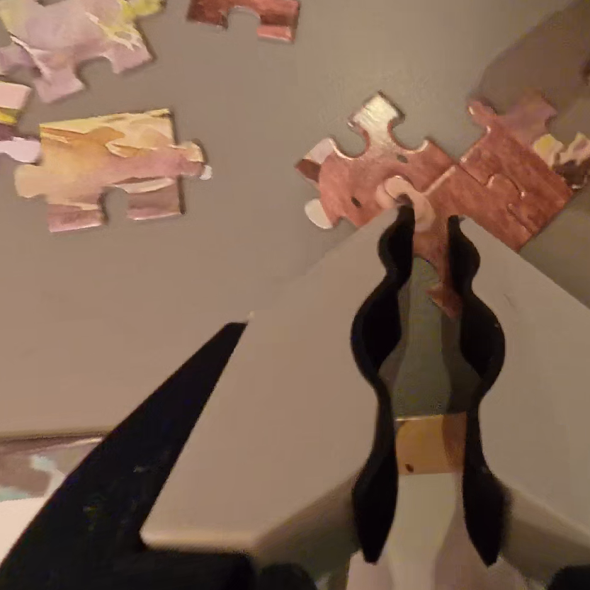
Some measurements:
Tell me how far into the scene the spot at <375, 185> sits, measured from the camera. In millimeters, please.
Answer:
~161 mm.
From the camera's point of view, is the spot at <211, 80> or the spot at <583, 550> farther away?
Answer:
The spot at <211, 80>.
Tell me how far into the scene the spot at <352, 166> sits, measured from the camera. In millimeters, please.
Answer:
~163 mm.
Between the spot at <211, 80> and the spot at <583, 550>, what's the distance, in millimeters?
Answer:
~156 mm.
